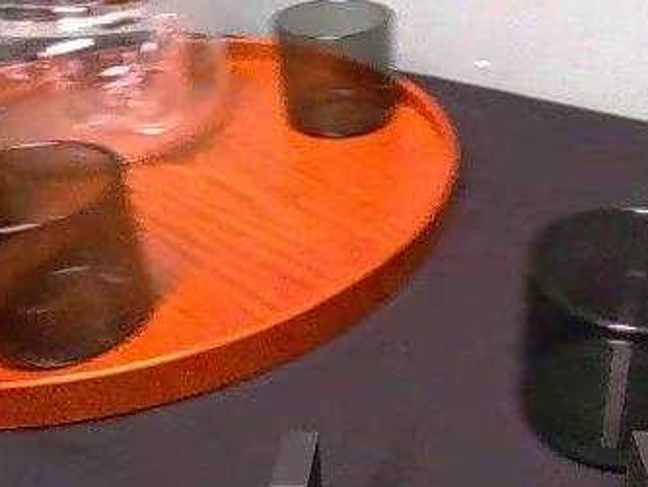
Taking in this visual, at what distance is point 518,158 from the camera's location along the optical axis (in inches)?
15.86

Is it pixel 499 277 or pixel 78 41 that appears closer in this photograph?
pixel 499 277

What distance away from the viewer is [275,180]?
15.79 inches

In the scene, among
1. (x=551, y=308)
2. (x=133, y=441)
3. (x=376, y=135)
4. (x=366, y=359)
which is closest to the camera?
(x=551, y=308)

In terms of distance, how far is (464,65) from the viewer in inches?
19.81

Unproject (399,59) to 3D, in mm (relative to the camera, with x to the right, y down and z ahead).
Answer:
(54, -129, 533)

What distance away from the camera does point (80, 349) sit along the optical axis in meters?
0.288

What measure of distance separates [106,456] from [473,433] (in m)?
0.117

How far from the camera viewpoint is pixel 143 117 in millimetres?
398

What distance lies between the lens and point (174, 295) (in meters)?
0.326

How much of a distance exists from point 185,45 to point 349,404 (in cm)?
22.6

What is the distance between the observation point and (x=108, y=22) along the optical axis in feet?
1.269

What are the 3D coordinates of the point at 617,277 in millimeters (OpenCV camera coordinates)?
(103, 12, 257)

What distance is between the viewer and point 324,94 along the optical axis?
420 mm

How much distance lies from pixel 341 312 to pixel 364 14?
22.0cm

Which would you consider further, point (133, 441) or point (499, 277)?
point (499, 277)

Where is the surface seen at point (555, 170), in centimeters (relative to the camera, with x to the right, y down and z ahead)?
(12.1, -3.8, 38.9)

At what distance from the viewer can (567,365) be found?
218 millimetres

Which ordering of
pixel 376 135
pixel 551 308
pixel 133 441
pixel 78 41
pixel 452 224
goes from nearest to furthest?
pixel 551 308 < pixel 133 441 < pixel 452 224 < pixel 78 41 < pixel 376 135

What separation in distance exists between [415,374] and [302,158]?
0.578 feet

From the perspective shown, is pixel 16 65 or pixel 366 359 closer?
pixel 366 359

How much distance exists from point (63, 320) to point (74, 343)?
0.43 inches

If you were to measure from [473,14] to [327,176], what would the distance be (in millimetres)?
167
